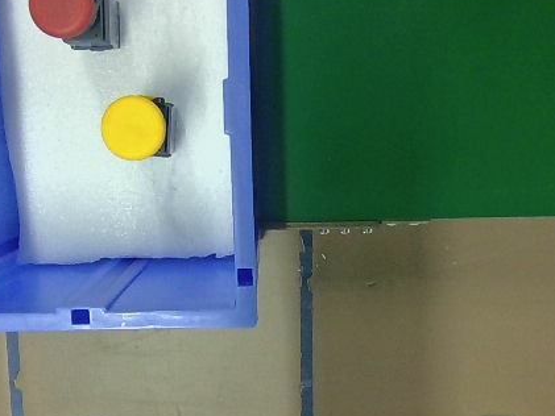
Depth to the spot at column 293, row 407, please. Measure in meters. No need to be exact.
0.50 m.
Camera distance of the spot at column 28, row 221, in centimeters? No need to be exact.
44 cm.
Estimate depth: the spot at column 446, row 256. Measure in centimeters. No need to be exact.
48 cm.
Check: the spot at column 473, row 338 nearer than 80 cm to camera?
Yes.
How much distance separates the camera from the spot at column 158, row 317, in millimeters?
344 mm.
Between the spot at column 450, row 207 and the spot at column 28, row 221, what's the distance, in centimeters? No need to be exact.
30 cm.
